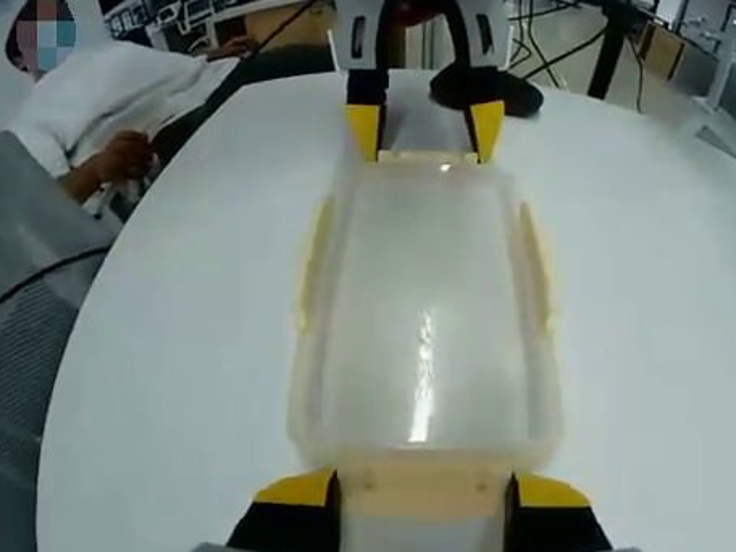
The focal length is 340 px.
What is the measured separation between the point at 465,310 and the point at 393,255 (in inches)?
1.98

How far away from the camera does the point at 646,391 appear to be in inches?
4.48

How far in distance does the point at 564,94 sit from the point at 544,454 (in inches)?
13.91

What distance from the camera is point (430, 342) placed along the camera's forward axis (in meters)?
0.135

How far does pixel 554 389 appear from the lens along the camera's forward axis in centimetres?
12.4

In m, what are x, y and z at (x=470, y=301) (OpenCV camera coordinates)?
(0.047, 0.011, 0.153)

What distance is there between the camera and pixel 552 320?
0.470ft

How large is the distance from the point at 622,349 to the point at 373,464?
0.419ft

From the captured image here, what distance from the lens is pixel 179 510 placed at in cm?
11.1

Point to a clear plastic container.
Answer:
(423, 309)

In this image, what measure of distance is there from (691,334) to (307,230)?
0.762 ft

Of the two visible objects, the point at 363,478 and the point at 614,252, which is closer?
the point at 363,478

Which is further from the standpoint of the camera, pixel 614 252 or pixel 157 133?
pixel 157 133

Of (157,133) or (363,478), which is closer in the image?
(363,478)

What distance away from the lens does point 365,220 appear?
195 mm

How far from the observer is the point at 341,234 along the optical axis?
0.189 metres

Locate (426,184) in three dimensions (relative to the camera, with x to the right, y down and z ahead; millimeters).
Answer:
(36, -58, 208)

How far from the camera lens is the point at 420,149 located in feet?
0.754
